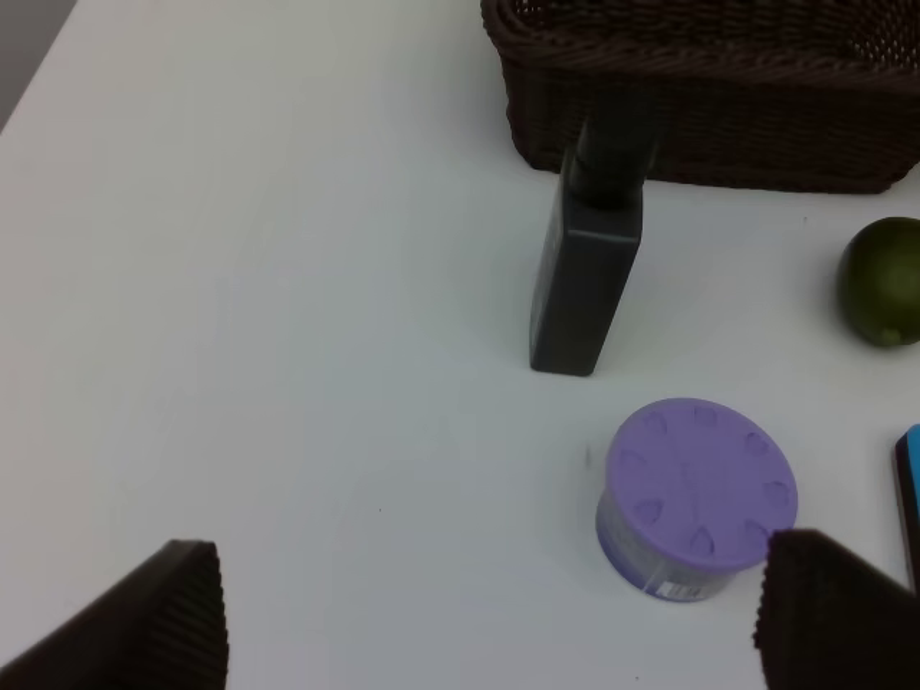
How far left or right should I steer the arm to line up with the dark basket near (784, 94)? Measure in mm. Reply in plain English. Estimate: 162 mm right.
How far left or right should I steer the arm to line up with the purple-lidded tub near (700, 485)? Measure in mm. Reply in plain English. Estimate: 91 mm right.
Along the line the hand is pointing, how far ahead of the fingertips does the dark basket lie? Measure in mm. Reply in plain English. 367 mm ahead.
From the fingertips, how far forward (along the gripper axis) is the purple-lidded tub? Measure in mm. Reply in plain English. I'd say 198 mm.
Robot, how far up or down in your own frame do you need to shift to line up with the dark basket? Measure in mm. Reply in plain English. About 19 mm up.
